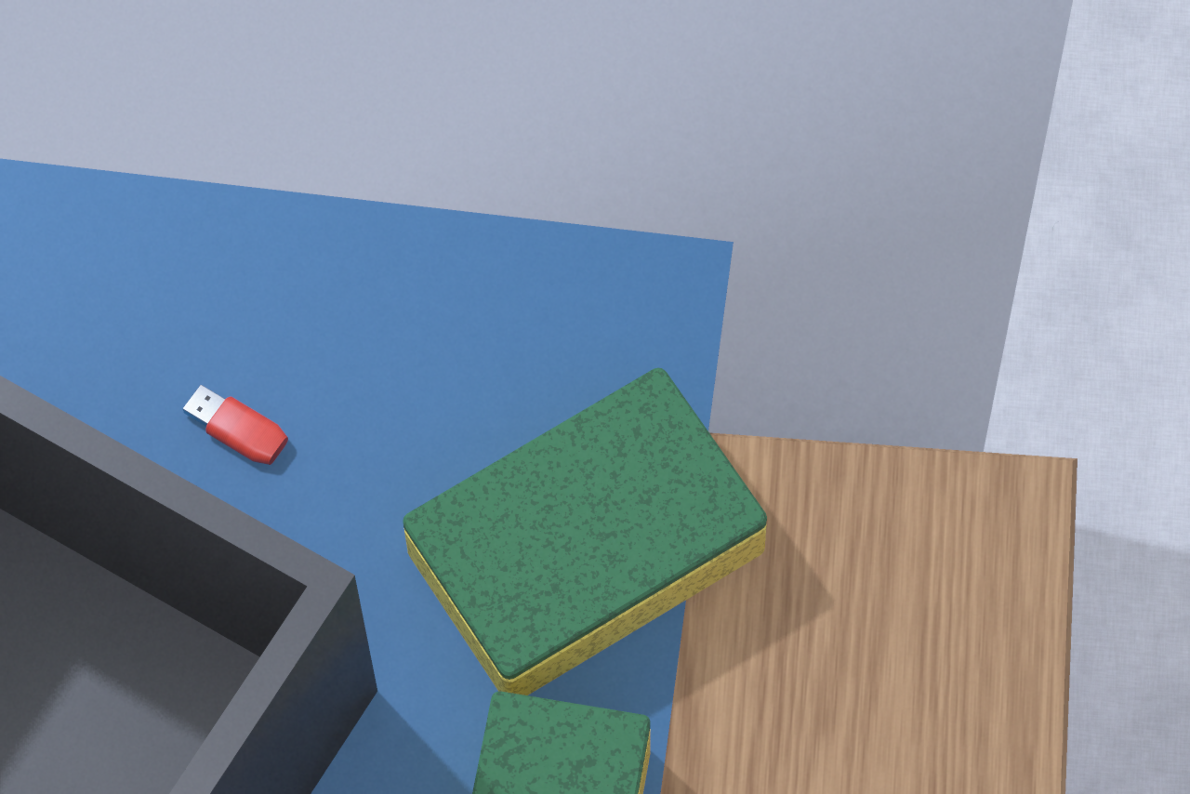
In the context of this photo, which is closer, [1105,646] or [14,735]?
[14,735]

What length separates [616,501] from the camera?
1434 mm

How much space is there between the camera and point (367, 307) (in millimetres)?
1503

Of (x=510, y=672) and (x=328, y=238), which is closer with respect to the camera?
(x=510, y=672)

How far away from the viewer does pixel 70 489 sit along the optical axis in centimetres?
139.2

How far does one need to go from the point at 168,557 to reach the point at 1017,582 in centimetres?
31.4

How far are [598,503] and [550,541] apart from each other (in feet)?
0.075

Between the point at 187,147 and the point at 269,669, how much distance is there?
75.9 centimetres

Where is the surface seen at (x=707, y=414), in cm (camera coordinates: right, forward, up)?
(4.3, 148.4, -0.7)

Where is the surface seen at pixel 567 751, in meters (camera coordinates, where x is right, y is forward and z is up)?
(-0.010, 1.393, -0.126)

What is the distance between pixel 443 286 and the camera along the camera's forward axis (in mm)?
1506

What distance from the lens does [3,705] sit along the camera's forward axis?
143.8 cm

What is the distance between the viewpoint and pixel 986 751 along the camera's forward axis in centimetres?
142.9

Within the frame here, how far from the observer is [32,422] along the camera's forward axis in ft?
4.447

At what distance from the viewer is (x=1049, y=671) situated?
56.75 inches

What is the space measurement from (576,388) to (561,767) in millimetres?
167

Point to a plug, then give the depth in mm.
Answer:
(237, 426), 1475 mm

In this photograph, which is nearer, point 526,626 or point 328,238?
point 526,626
